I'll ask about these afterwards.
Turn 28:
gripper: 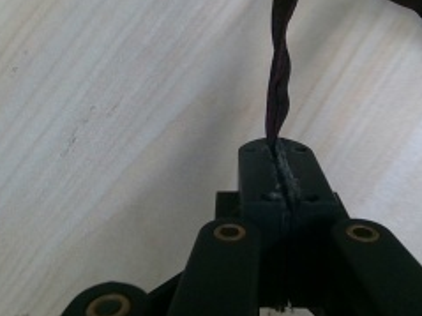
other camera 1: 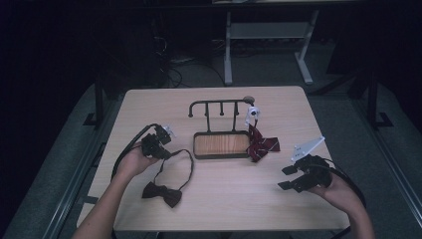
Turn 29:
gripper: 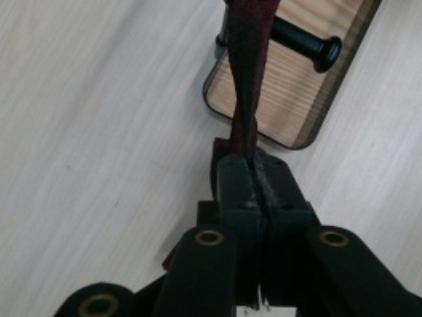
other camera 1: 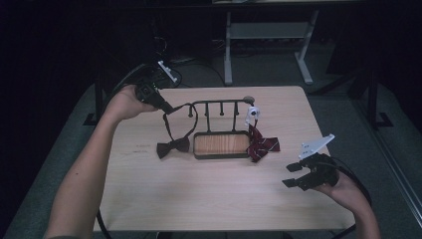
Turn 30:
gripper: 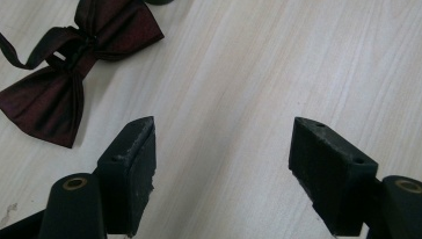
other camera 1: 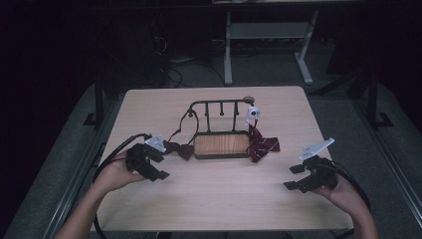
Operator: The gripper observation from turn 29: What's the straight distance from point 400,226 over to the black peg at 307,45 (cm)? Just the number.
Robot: 25.9
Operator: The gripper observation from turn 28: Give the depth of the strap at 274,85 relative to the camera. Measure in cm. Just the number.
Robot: 13.0
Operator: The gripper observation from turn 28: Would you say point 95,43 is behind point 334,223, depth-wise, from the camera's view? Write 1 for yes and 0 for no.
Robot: 1
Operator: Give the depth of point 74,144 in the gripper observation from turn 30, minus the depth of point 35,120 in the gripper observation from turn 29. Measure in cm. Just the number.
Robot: -13.0
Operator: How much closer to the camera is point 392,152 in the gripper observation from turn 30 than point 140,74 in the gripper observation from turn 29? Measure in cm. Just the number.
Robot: 12.3
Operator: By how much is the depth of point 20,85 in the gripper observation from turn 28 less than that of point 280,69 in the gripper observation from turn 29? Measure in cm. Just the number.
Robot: 15.7
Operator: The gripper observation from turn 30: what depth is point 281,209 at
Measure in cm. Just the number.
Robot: 17.4
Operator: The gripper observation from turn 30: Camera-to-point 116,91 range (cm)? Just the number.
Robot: 18.0
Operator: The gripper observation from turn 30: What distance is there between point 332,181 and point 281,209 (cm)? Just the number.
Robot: 10.7
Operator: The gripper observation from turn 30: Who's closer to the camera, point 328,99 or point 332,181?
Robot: point 332,181
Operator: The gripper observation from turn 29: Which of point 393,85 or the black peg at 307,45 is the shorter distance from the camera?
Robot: black peg at 307,45
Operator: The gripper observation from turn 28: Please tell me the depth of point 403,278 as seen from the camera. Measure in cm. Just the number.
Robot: 5.9
